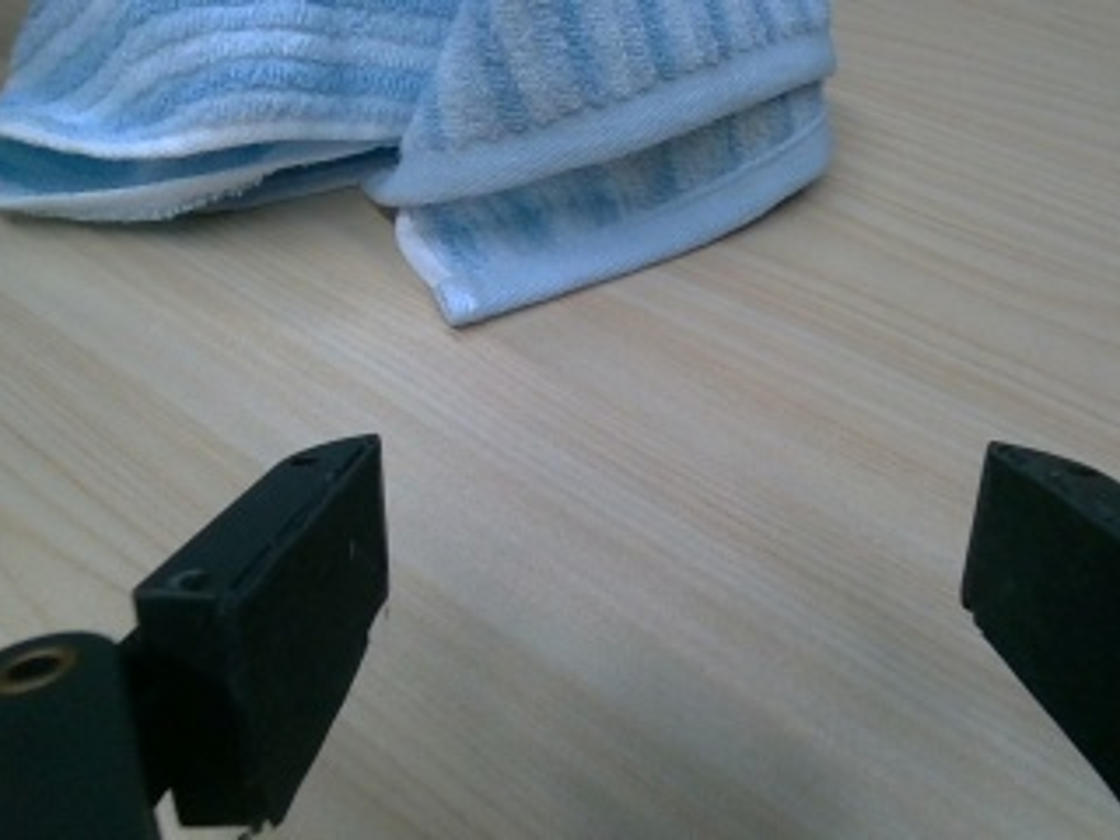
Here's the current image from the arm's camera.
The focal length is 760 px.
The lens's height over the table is 132 mm.
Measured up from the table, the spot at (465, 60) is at 48 mm.
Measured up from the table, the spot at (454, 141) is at 32 mm.
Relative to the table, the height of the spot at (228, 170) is 18 mm.
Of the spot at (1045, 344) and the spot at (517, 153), the spot at (517, 153) is higher.
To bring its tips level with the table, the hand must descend 39 mm.
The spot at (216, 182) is 16 mm above the table.
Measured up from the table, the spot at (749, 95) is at 31 mm.
